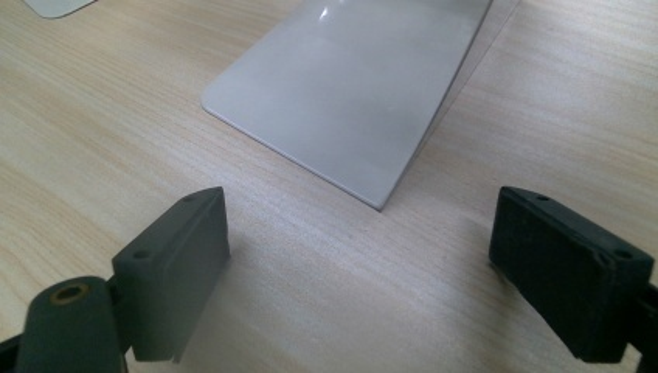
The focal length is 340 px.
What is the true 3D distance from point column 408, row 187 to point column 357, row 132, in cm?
2.8

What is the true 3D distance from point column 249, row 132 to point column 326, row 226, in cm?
4.7

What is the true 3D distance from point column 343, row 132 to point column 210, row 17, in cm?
9.2

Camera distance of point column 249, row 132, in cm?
12.6

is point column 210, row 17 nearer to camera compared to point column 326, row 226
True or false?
False

